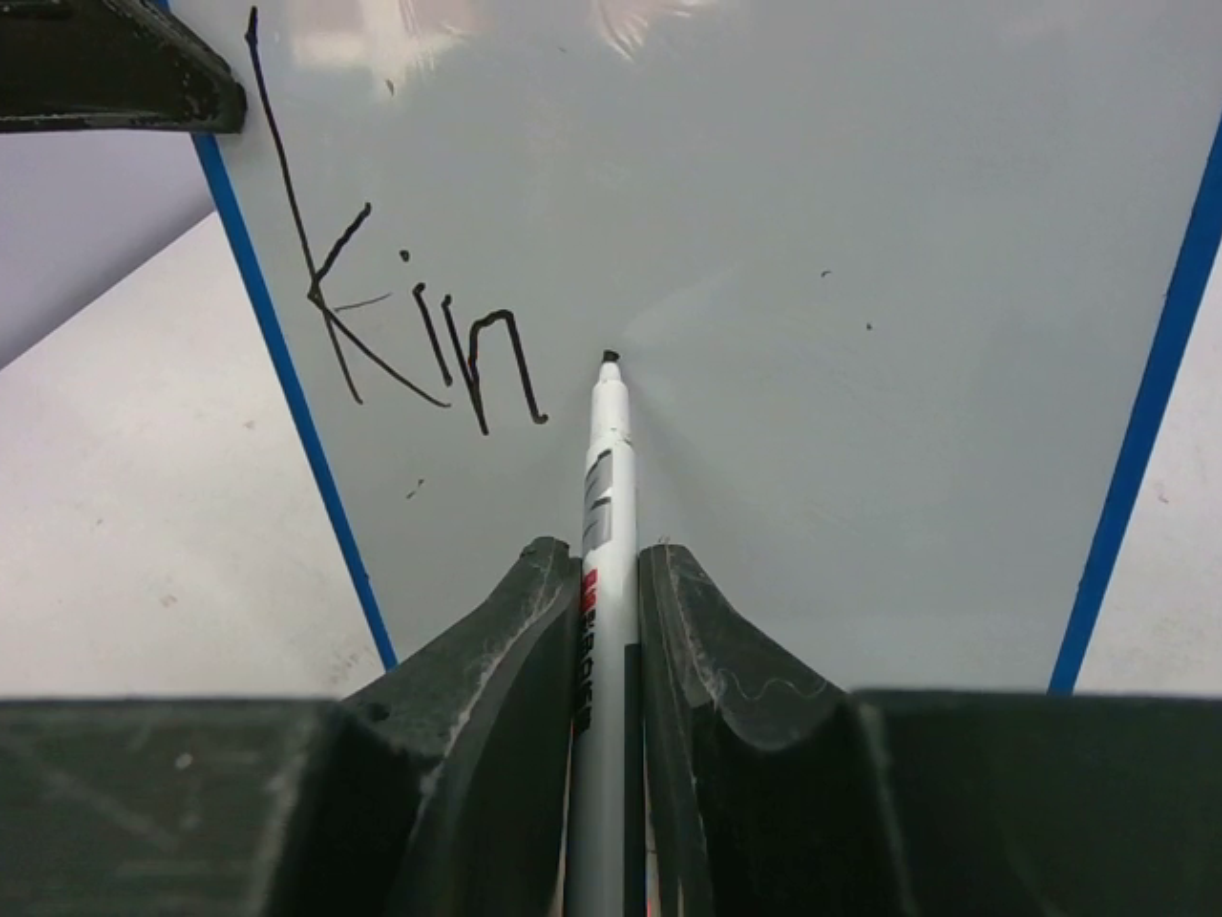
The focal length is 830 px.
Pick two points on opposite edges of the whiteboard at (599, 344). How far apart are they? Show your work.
Real span: about 21.2 cm
Edge pixels: (270, 344), (1182, 344)
Span in the image = 1182 - 270 = 912 px
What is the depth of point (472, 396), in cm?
21.3
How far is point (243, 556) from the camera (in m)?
0.444
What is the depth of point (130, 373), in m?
0.558
